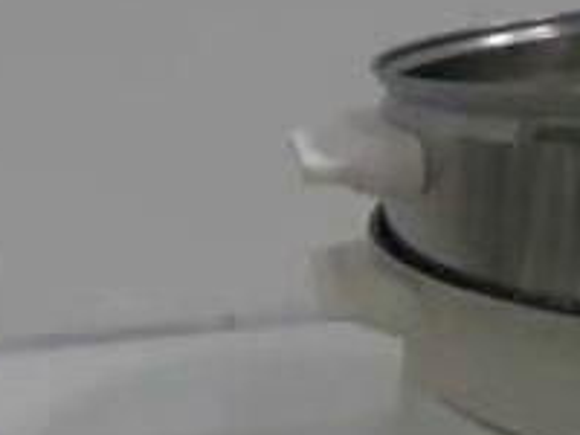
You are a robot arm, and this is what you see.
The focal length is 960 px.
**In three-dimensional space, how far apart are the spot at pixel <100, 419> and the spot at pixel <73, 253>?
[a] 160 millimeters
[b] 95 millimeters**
a

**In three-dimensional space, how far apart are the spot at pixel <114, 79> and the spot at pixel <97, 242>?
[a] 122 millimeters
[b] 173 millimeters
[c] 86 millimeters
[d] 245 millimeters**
a

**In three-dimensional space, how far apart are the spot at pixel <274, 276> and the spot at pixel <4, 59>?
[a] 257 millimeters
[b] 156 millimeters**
a

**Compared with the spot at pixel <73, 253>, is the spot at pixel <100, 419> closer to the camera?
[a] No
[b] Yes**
b

